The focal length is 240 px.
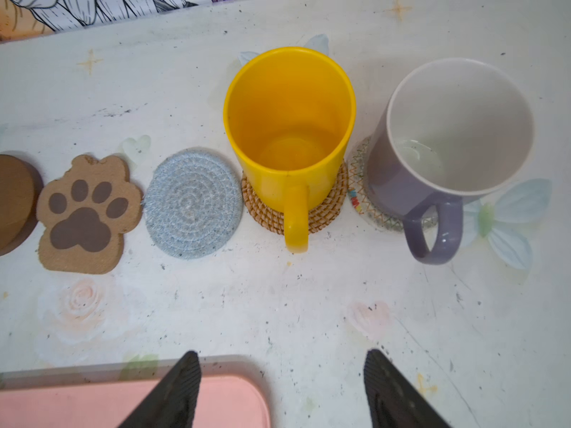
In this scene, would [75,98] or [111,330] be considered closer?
[111,330]

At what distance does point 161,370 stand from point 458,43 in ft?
1.429

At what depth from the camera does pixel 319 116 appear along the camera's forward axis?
188mm

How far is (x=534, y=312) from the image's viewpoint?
205mm

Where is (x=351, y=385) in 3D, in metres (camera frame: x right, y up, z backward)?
(0.057, -0.139, -0.201)

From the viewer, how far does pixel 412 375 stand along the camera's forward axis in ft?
0.656

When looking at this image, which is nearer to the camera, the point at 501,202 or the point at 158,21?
the point at 501,202

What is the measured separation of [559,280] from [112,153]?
0.454 m

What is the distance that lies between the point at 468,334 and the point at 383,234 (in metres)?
0.104

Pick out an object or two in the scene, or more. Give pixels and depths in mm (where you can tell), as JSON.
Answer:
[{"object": "rattan coaster", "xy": [328, 215], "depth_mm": 233}, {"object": "clear coaster", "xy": [359, 185]}, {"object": "yellow cup", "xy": [289, 122]}, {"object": "lavender cup", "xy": [458, 140]}]

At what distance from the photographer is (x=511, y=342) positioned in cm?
20.1

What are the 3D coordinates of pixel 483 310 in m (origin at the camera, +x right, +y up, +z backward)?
(0.173, -0.079, -0.208)

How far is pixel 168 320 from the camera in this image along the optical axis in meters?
0.225

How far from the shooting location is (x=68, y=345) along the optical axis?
226 mm

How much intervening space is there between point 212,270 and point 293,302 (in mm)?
85

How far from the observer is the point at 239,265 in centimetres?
23.3

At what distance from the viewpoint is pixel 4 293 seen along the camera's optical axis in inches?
9.57
